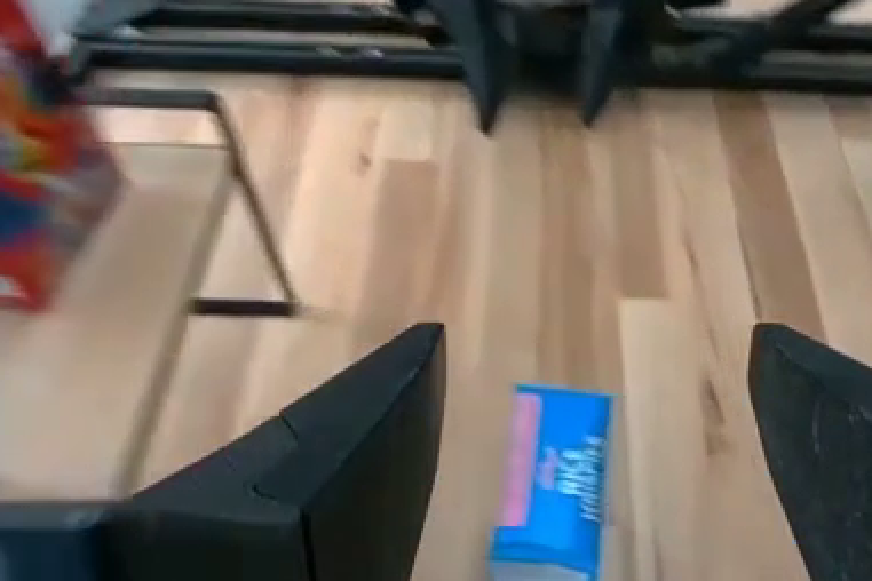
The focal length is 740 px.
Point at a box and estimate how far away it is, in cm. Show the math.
Location: (557, 508)
Edge pixels: (502, 502), (604, 515)
Size in the image = sqrt((604 - 502)**2 + (515 - 502)**2) = 103 px
Physical size ~ 3.9 cm
Distance from the camera = focal length * physical size / size in the image = 740 * 3.9 / 103 = 28.0 cm
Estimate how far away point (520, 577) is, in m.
0.291
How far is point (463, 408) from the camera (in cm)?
43.5
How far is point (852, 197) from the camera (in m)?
0.551
